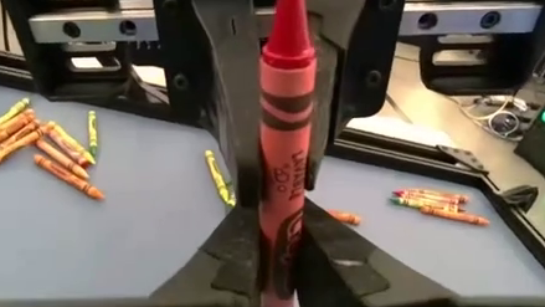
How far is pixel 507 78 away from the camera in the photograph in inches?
6.40

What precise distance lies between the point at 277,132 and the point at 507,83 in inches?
4.98

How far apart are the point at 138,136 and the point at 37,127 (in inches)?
4.54

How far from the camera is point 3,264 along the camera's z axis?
0.935 feet

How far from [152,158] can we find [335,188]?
0.752 feet

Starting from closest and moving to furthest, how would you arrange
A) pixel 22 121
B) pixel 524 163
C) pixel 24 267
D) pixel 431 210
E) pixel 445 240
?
pixel 24 267, pixel 22 121, pixel 445 240, pixel 431 210, pixel 524 163

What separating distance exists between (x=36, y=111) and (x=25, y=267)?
0.255 meters

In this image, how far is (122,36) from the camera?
0.139m

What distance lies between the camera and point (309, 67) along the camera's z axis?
7.1cm

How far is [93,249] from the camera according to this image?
12.73 inches

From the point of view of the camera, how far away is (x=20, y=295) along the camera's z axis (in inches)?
10.58

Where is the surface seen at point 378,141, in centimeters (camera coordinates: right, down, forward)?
(16.1, -1.9, 64.2)

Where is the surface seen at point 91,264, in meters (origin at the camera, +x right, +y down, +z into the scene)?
(-0.145, 0.088, 0.309)

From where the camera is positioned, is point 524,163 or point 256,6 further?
point 524,163

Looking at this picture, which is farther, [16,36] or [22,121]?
[22,121]

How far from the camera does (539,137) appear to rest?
3288 mm

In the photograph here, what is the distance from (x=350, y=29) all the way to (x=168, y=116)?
46.2 centimetres

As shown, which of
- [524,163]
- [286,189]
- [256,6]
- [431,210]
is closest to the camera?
[286,189]

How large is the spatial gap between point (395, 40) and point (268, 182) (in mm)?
74

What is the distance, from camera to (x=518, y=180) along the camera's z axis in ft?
9.574

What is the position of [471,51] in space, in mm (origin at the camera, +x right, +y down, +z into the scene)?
(76, -39, 163)

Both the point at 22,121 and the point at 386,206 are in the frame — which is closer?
the point at 22,121

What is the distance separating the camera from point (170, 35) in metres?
0.124
